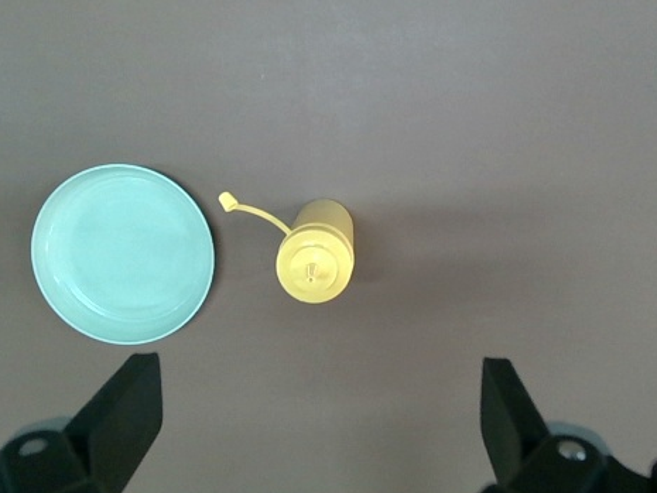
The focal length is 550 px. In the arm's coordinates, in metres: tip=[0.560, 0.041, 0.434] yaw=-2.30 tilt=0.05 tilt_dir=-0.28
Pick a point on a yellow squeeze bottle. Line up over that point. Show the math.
Yellow squeeze bottle: pixel (317, 254)
Going straight down, the gripper lands at: (357, 197)
Offset right in the picture ≈ -0.028 m
Offset up in the picture ≈ -0.025 m
Picture right, in the arm's axes = (cos(yaw), sin(yaw)) = (cos(-2.30), sin(-2.30)) = (-0.666, -0.746)
Picture up, in the arm's axes = (-sin(yaw), cos(yaw)) = (0.746, -0.666)
Move = offset right × picture right + offset up × picture up = -0.028 × (-0.666, -0.746) + (-0.025) × (0.746, -0.666) = (0.000, 0.038) m
New position = tip + move = (0.560, 0.041) + (0.000, 0.038) = (0.560, 0.079) m
Distance to move = √(0.000² + 0.038²) = 0.038 m
Lined up already (within 0.02 m)? 0.038 ≥ 0.02, so no
